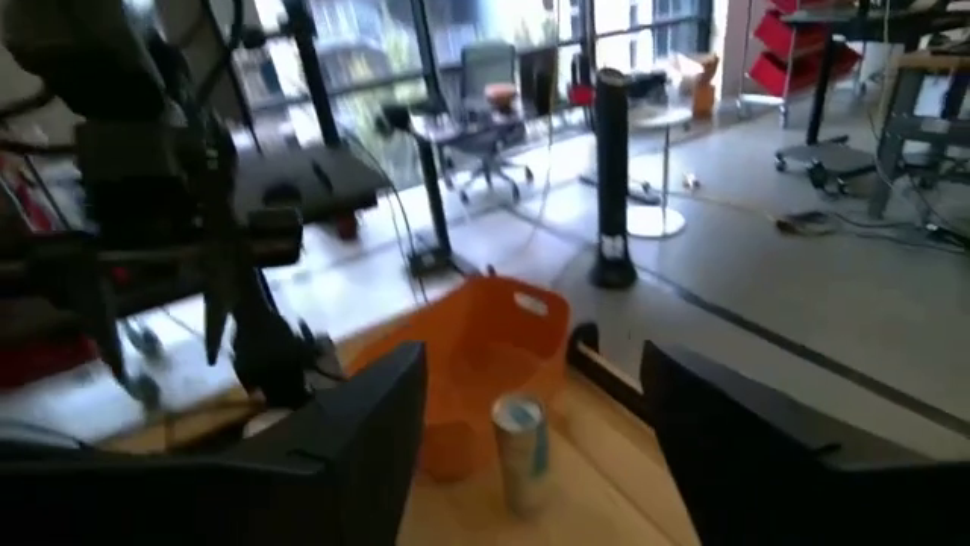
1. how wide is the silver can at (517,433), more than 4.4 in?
nope
